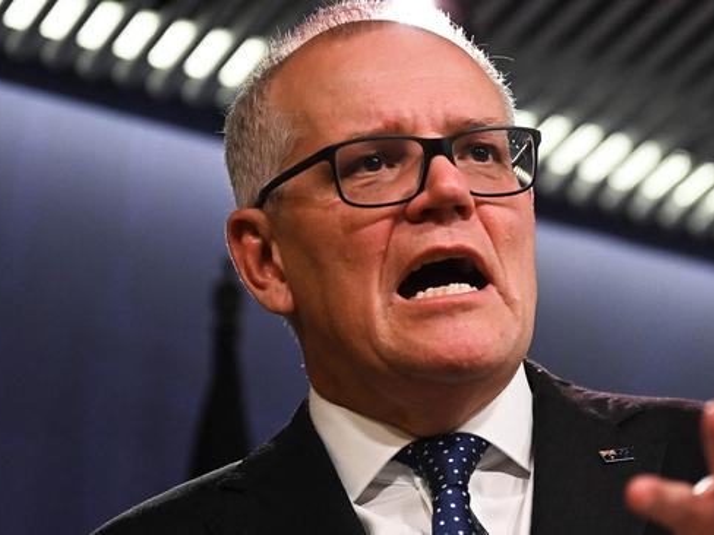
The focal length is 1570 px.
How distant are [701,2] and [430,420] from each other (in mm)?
3027

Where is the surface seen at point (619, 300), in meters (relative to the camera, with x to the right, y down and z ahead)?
(1.08, 0.14, 6.44)

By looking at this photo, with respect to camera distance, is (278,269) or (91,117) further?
(91,117)

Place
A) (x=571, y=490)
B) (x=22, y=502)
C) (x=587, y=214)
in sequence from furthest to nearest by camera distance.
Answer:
(x=587, y=214)
(x=22, y=502)
(x=571, y=490)

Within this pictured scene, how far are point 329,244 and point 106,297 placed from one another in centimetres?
320

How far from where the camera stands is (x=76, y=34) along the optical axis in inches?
200

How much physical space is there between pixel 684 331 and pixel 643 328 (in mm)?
188

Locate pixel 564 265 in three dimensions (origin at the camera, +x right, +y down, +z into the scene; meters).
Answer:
(0.84, -0.01, 6.33)

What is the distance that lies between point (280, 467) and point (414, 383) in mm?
325

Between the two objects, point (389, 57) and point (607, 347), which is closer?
point (389, 57)

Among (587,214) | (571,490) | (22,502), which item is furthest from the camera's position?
(587,214)

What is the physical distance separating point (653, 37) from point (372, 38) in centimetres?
280

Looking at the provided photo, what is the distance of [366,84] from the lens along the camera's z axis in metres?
2.46

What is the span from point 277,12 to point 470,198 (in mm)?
2741

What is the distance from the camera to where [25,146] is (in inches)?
216

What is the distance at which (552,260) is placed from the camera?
6.31m

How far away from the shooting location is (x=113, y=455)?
212 inches

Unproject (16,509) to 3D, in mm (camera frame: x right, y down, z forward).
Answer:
(-1121, 798, 5184)

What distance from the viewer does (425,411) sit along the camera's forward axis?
7.67 feet

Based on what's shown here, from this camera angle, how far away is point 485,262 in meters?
2.30

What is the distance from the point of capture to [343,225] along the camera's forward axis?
2.39m

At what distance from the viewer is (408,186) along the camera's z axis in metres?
2.35

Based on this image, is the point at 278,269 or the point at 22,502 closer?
the point at 278,269
